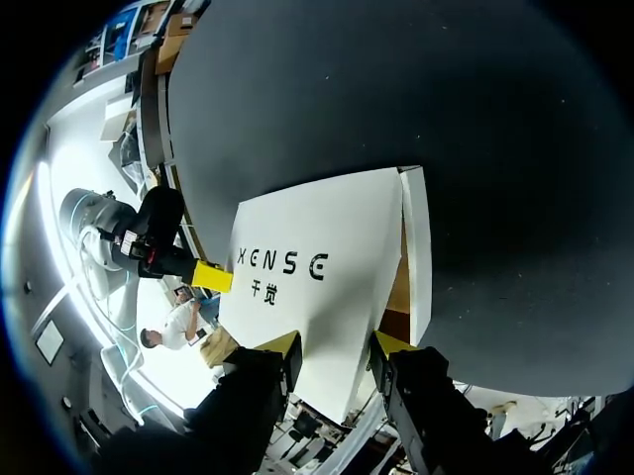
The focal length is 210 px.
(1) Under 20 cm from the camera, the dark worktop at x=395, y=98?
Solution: yes
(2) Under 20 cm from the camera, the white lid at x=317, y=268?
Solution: yes
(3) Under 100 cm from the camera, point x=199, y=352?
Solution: no
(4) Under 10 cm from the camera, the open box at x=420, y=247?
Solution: no
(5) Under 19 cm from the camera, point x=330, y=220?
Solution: yes
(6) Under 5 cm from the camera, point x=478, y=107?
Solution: no
